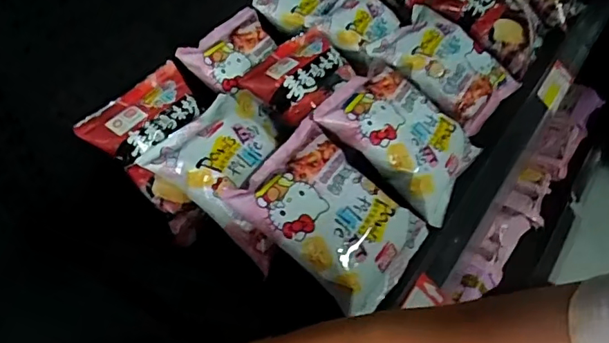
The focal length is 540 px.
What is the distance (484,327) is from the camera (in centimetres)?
31.4

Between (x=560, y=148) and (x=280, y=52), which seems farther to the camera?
(x=560, y=148)

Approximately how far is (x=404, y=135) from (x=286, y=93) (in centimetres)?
14.2

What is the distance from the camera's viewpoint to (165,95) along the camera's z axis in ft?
1.969

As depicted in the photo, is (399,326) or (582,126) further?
(582,126)

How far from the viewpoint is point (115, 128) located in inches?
22.27

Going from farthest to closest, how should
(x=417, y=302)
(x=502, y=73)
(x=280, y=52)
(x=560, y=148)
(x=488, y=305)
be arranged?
(x=560, y=148), (x=502, y=73), (x=280, y=52), (x=417, y=302), (x=488, y=305)

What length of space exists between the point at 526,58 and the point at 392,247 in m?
0.422

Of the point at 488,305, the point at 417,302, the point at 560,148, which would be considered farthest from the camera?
the point at 560,148

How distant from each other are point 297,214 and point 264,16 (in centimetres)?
35.7

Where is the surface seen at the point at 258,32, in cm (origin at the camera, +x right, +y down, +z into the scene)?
(-5.8, -17.6, 68.5)

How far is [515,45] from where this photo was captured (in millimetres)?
756

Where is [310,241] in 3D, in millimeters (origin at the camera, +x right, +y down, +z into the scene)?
(5, 63, 482)

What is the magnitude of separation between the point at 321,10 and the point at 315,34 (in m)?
0.118

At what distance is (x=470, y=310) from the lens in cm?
33.4

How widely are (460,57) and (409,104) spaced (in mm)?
140

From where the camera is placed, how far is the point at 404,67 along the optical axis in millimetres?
674

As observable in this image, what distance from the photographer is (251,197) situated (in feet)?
1.605

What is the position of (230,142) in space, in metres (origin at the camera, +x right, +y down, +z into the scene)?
(-0.075, -0.029, 0.549)

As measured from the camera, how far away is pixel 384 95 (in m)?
0.593

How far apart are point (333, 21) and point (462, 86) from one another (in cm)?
19.0

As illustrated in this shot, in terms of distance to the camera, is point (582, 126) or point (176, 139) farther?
point (582, 126)

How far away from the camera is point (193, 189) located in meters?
0.535
